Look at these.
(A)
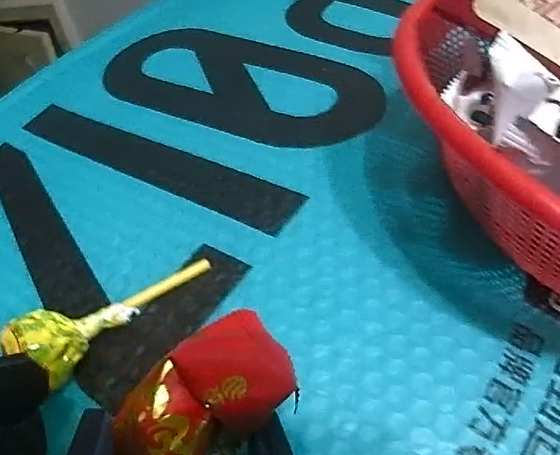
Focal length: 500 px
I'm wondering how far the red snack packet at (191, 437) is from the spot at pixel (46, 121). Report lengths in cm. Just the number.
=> 22.0
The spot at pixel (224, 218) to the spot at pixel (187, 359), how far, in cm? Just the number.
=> 9.0
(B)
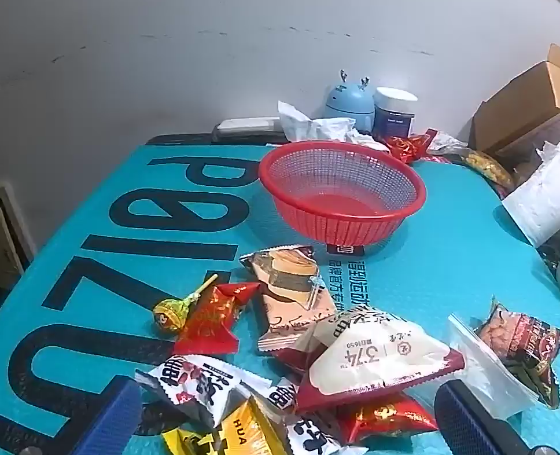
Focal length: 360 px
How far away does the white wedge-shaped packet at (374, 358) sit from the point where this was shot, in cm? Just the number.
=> 18.1
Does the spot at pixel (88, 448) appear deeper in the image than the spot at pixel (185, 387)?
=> no
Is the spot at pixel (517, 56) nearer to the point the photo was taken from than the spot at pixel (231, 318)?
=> no
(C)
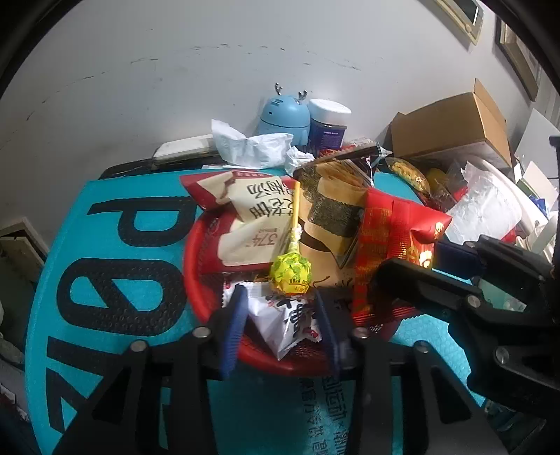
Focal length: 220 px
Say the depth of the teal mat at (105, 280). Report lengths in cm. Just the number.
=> 16.9
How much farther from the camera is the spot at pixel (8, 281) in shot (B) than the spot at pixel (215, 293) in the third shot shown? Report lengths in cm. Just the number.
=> 71.5
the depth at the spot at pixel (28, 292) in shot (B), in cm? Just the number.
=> 28.3
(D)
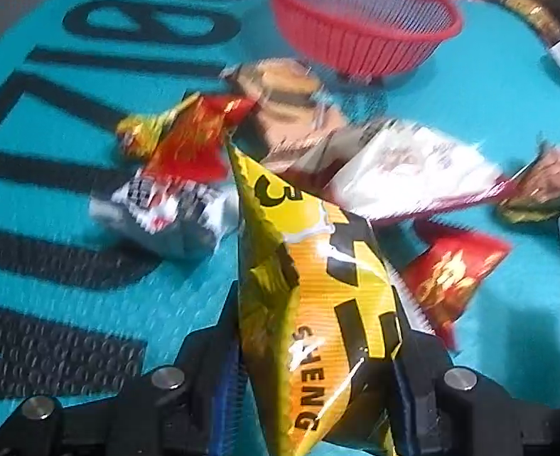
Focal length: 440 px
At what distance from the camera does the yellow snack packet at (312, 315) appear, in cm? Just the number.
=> 8.5
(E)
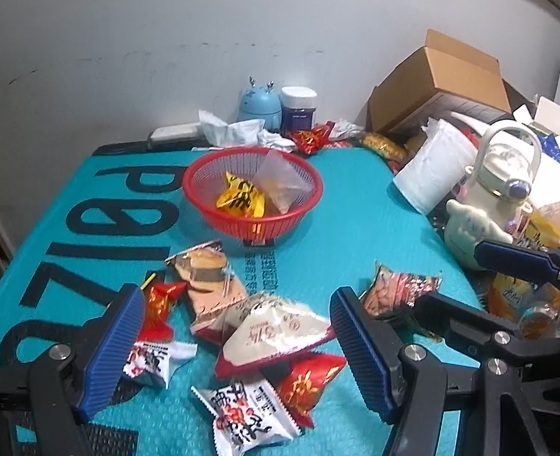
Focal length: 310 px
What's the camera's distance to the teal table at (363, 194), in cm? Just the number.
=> 47.2
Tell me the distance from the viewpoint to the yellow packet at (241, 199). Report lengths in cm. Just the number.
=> 38.6
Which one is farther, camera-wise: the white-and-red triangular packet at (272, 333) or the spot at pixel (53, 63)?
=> spot at pixel (53, 63)
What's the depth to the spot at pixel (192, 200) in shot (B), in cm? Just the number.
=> 42.5
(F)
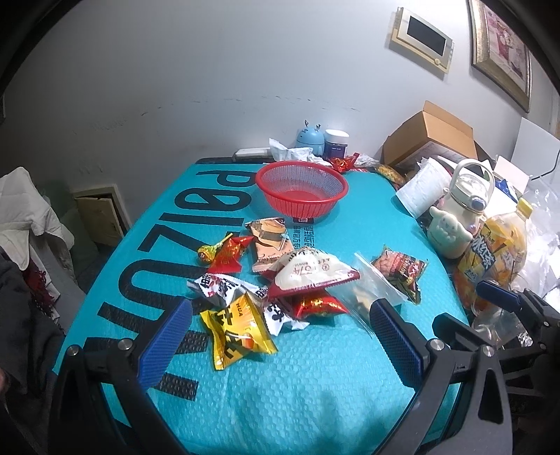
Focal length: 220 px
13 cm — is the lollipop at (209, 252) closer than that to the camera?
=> no
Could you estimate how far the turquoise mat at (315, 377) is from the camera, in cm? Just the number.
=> 18.9
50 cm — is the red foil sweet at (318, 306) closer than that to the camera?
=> yes
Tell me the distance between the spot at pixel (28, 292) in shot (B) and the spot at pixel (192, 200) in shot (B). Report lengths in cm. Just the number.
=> 22.0
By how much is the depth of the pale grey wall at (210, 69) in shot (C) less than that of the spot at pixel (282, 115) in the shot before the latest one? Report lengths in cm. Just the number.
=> 33.3
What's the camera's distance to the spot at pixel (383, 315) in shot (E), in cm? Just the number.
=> 28.0
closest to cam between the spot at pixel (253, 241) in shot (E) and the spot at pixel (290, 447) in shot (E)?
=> spot at pixel (290, 447) in shot (E)
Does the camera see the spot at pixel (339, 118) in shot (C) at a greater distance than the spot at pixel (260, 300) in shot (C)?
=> yes
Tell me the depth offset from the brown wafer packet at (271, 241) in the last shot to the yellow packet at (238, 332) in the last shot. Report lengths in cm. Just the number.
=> -11.9
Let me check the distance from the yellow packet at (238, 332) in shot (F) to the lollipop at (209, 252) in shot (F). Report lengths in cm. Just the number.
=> 13.6
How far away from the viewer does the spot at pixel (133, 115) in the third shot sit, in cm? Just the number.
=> 27.3
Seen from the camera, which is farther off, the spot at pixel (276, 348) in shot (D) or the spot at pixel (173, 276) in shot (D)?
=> spot at pixel (173, 276) in shot (D)
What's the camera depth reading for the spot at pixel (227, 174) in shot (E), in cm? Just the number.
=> 41.3
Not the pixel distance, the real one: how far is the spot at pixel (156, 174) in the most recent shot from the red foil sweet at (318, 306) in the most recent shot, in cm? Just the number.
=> 77.0
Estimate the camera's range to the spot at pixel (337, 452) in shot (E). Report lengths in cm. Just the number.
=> 20.1
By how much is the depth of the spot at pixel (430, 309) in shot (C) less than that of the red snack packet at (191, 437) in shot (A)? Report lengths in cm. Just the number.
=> 3.4
